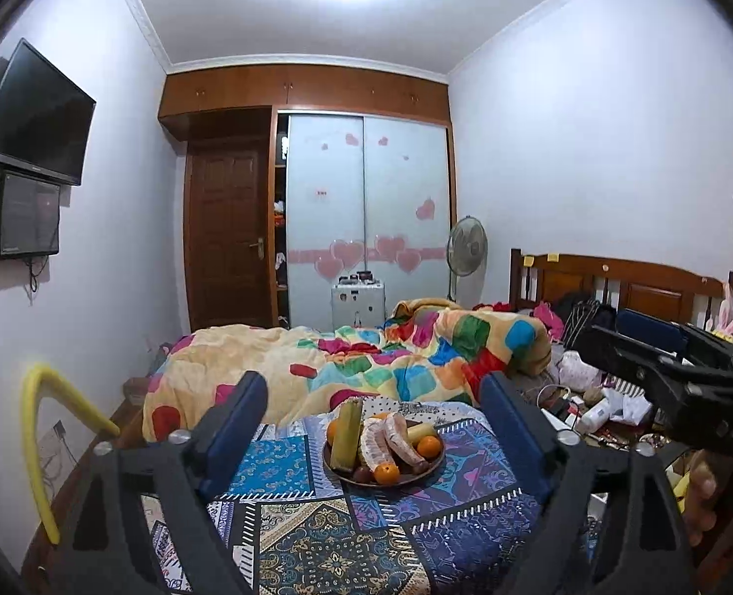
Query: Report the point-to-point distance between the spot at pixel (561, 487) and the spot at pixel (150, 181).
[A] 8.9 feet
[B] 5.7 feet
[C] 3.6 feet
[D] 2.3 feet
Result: A
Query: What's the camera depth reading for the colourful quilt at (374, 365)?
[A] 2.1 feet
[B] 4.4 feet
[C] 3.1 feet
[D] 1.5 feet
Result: C
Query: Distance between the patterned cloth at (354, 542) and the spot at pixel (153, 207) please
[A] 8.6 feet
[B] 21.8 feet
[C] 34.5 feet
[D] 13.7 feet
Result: A
